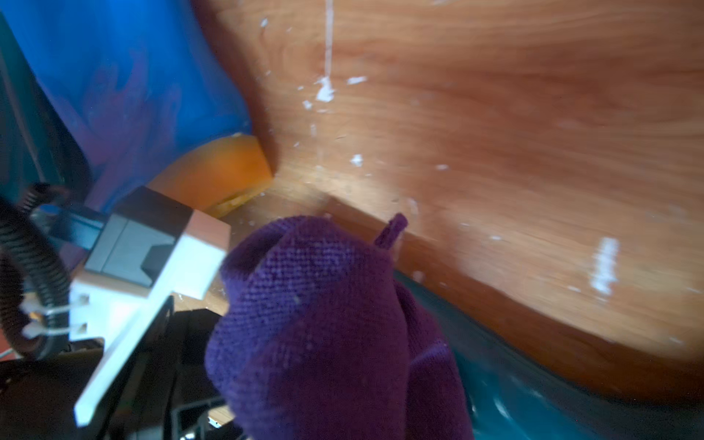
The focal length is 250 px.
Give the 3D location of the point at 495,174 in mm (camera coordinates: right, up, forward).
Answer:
(80, 22, 132)

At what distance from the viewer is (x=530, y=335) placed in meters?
0.144

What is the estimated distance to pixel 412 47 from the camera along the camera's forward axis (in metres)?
0.133

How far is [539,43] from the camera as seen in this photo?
0.376 ft

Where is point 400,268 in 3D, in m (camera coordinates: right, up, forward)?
(0.036, -0.032, 0.164)

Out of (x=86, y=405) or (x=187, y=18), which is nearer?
(x=86, y=405)

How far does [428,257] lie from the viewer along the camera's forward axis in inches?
6.11

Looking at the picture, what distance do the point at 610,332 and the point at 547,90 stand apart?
4.80 inches

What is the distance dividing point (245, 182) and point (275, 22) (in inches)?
3.81

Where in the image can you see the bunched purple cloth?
(324, 324)

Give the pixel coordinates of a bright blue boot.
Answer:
[133, 76]

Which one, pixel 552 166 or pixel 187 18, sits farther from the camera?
pixel 187 18

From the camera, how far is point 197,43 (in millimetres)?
162

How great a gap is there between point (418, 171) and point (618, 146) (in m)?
0.088

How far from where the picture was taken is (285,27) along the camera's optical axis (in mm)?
155

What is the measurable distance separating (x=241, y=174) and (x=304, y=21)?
96mm

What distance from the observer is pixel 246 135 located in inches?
6.40

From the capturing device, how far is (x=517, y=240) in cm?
13.6

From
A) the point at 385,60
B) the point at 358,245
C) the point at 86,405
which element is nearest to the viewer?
the point at 358,245
